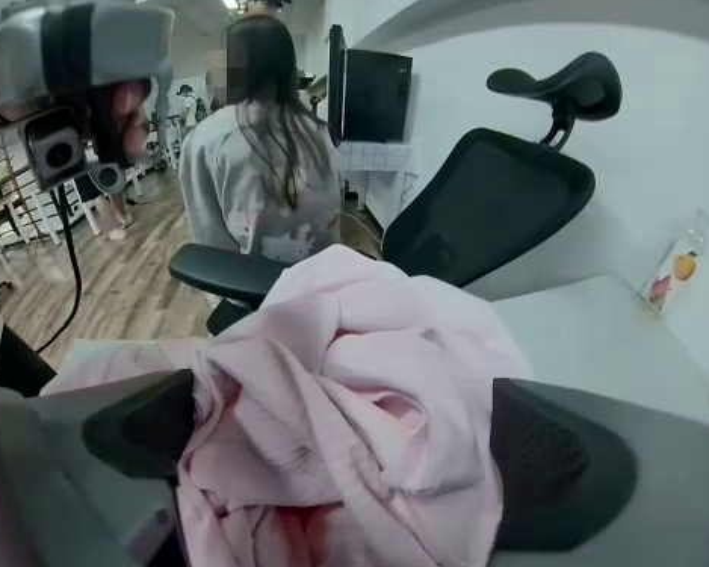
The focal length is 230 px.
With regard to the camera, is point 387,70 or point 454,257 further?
point 387,70

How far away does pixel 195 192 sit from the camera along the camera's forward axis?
0.382 meters

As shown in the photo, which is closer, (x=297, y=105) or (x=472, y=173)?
(x=297, y=105)

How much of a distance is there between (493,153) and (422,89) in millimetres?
872

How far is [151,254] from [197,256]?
1.764m

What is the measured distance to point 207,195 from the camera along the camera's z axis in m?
0.388

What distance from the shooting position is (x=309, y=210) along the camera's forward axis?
445 mm

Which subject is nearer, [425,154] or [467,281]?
[467,281]

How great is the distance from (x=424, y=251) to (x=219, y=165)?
0.490 meters

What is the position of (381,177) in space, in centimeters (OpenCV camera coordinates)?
(21.1, -78.7, 160.0)

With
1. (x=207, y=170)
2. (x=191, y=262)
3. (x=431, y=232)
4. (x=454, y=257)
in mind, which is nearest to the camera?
(x=191, y=262)

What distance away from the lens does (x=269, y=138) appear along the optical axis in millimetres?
356

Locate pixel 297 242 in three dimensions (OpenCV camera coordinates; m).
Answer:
(-0.121, -0.086, 0.465)

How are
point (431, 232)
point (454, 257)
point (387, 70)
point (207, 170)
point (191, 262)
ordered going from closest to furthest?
point (191, 262) → point (207, 170) → point (454, 257) → point (431, 232) → point (387, 70)

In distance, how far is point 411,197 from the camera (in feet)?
4.244

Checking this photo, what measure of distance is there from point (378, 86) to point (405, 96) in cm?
16.1

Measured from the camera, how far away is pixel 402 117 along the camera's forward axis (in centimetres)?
107.4

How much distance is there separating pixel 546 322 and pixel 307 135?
51.1 cm

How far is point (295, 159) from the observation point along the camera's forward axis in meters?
0.388

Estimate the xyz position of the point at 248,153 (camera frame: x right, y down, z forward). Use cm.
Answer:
(-18.4, -22.9, 34.0)

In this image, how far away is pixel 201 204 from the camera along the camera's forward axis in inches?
15.74

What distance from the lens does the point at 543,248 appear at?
1.911ft

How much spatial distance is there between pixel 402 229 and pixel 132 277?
184.0cm
